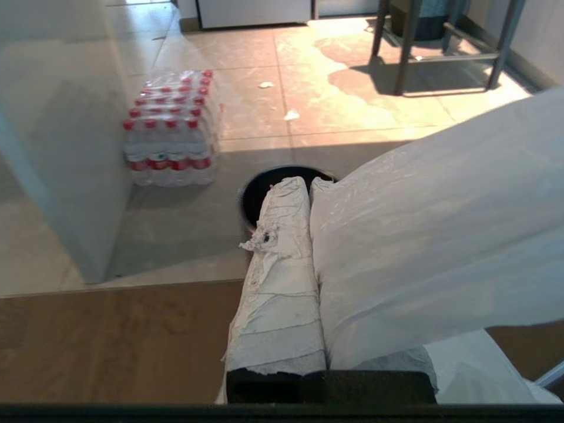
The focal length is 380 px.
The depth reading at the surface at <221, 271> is 95 centimetres.
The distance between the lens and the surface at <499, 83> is 166 centimetres.
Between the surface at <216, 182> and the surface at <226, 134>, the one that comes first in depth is the surface at <216, 182>.
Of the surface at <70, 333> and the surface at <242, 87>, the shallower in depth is the surface at <70, 333>.
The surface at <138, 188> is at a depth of 118 centimetres.
